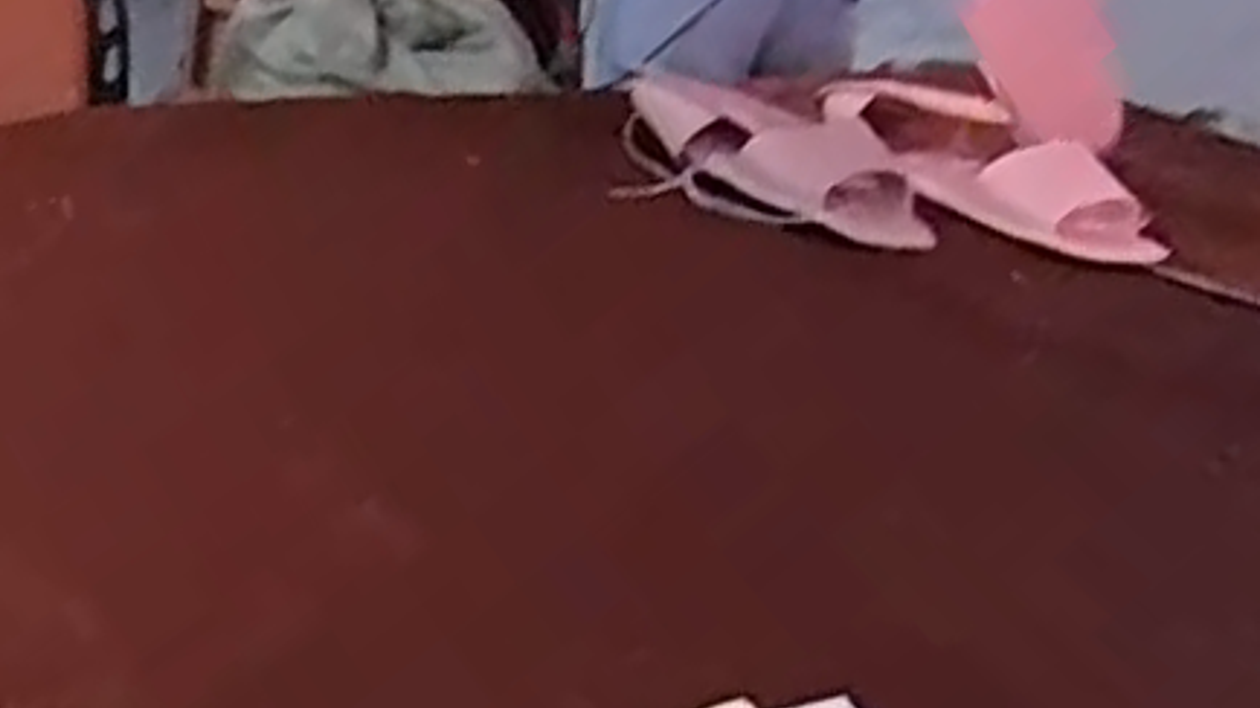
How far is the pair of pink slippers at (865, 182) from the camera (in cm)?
123.2
